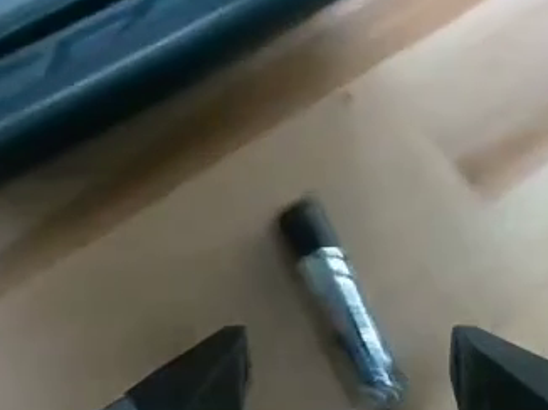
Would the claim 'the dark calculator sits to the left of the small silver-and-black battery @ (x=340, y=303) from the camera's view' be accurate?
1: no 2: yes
2
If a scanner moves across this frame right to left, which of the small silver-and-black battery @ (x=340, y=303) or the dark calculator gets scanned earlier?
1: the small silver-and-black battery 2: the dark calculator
1
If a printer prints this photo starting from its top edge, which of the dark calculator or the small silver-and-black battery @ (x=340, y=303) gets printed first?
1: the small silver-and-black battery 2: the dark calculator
2
